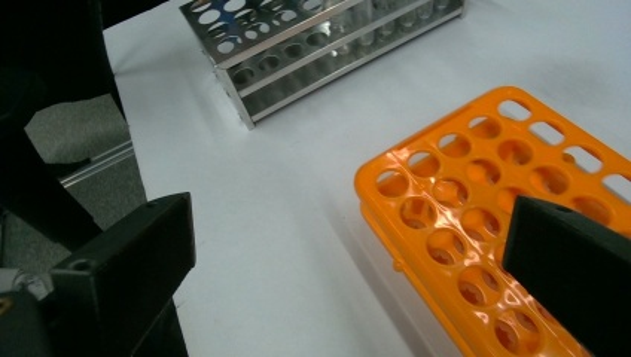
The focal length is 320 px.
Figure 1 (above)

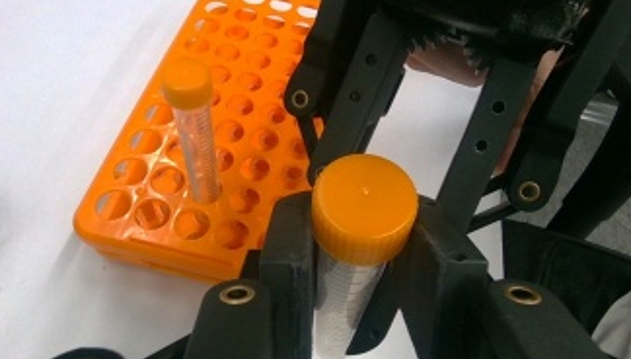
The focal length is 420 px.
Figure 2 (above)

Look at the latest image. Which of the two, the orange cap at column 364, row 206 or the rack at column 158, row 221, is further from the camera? rack
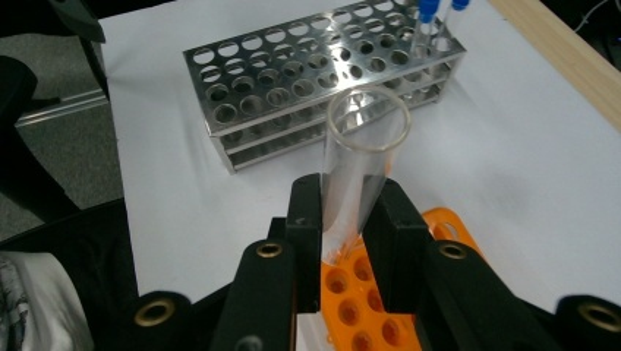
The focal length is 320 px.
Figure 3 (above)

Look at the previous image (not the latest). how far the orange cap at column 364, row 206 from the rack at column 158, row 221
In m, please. 0.178
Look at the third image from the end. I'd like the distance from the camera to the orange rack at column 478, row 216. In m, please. 0.167
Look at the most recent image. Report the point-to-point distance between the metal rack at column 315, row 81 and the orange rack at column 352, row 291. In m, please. 0.174
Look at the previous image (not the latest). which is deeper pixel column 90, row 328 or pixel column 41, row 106 pixel column 41, row 106
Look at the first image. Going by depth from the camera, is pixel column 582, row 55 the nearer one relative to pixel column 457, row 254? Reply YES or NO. NO.
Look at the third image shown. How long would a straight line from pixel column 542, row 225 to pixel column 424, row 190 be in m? 0.110
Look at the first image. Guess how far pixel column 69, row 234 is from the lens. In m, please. 0.479
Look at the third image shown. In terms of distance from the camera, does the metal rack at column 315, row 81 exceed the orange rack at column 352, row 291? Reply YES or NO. YES.
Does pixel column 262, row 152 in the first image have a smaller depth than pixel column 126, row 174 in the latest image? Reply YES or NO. YES.
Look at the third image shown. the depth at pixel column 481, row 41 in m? 0.399
